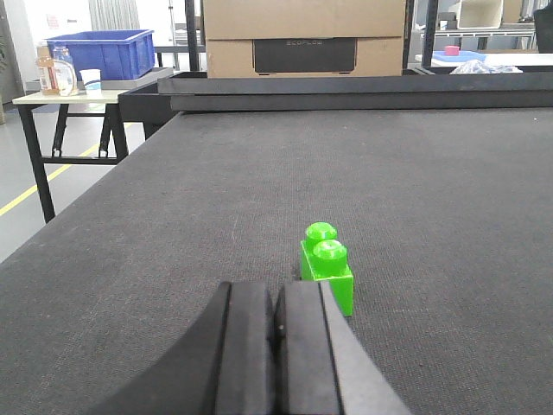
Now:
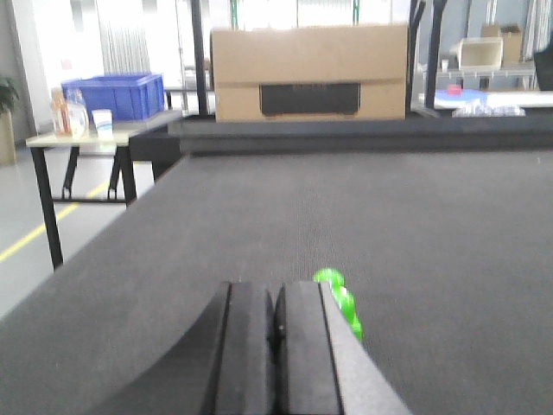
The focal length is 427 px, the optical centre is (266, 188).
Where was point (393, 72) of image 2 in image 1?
[391, 28]
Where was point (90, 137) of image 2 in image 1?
[78, 94]
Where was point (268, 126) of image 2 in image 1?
[261, 83]
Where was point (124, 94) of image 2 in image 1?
[113, 51]
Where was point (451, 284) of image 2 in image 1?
[444, 237]
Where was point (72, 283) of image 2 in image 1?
[62, 236]
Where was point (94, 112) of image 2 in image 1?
[82, 72]
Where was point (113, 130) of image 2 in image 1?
[102, 89]
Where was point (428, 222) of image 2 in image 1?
[422, 178]
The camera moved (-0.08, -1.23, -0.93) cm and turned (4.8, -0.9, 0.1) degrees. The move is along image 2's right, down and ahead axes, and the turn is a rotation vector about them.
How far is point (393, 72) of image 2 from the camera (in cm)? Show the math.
In image 1: (391, 28)
Lens distortion: small
With the camera's turn undone = (391, 28) rotated by (-4.8, 0.9, -0.1) degrees = (395, 67)
Parallax in y = 67 - 72 = -5 px, too small to triangulate
Depth ≈ 99.6 cm
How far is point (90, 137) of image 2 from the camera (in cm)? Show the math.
In image 1: (78, 94)
Lens distortion: small
With the camera's turn undone = (78, 94) rotated by (-4.8, 0.9, -0.1) degrees = (88, 132)
Parallax in y = 132 - 137 = -5 px, too small to triangulate
Depth ≈ 152.7 cm
